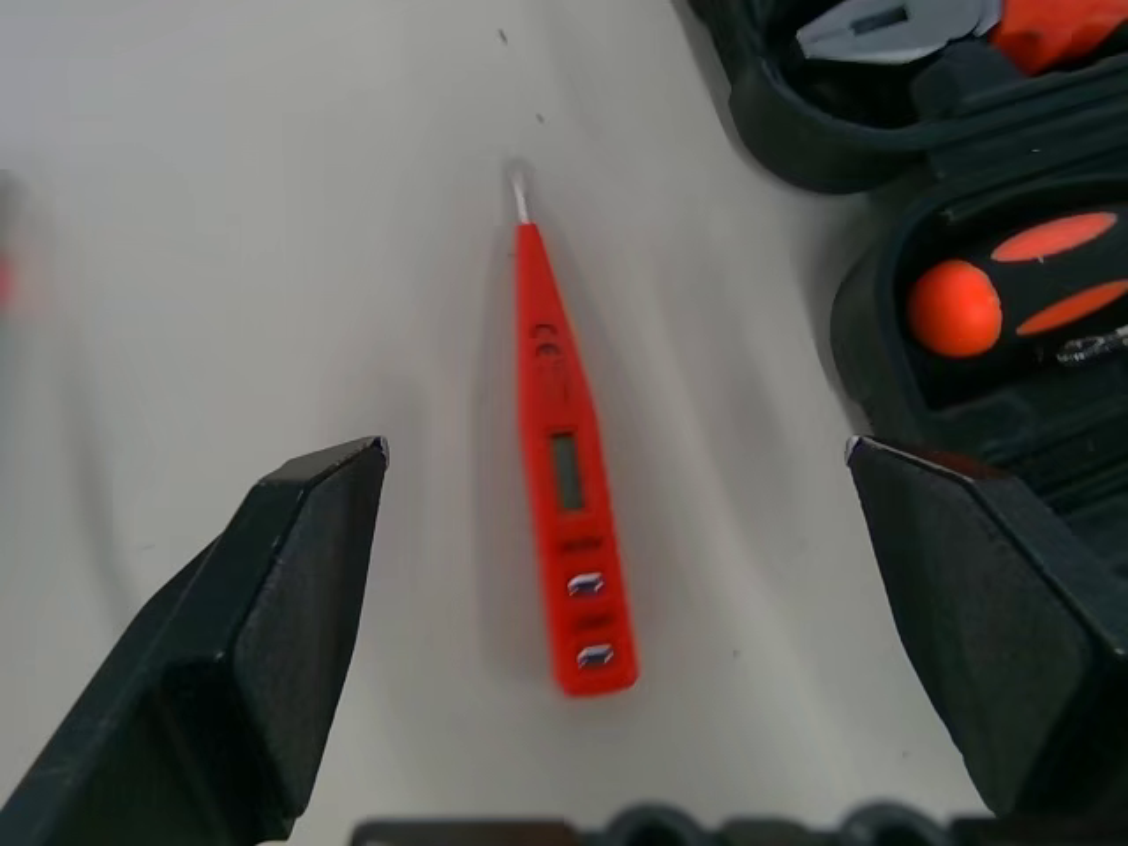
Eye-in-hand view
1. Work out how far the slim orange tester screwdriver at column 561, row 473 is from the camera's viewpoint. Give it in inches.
It's about 5.8 in away.
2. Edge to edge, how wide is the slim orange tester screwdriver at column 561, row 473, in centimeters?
1.6 cm or so.
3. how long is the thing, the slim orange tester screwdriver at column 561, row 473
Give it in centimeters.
Around 11.8 cm long.
